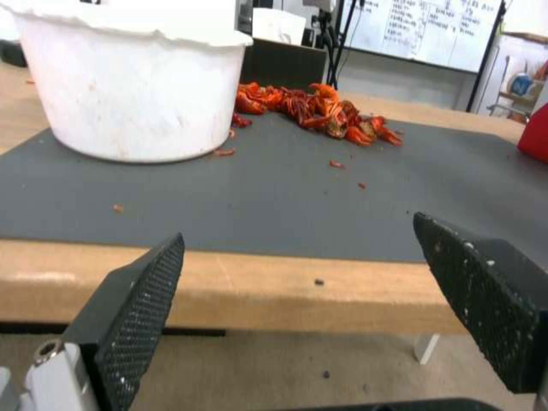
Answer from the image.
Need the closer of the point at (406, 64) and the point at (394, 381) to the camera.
the point at (394, 381)

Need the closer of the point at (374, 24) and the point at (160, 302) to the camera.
the point at (160, 302)

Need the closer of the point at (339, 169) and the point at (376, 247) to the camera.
the point at (376, 247)

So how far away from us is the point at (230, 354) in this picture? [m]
about 1.022 metres

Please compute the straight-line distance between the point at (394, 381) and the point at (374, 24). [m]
about 2.138 metres

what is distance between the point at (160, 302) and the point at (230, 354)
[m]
about 1.006 metres

